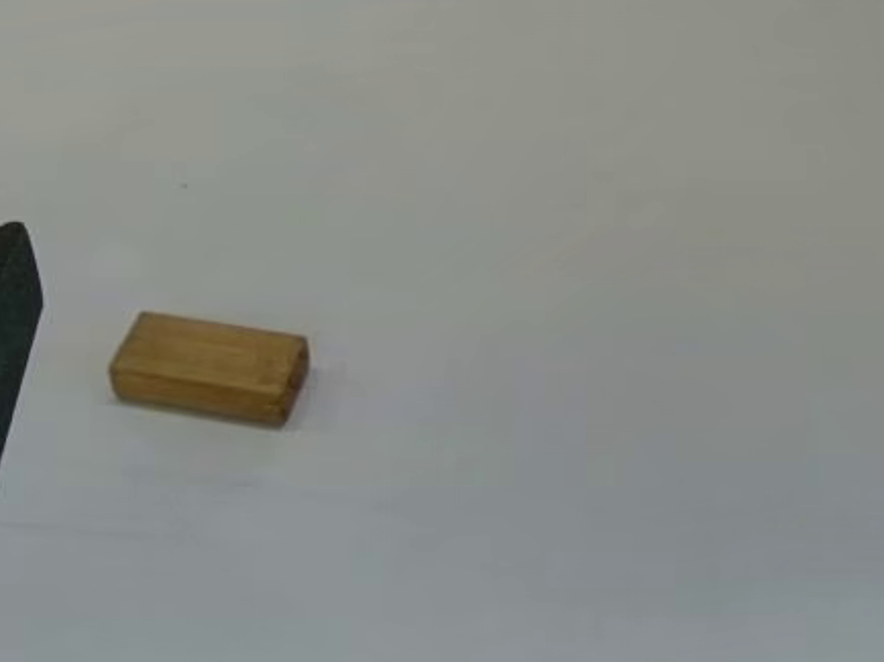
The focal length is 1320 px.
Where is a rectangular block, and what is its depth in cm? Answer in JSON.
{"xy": [194, 365], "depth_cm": 41.3}
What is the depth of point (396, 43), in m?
0.600
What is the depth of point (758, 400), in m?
0.413
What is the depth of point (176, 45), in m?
0.601
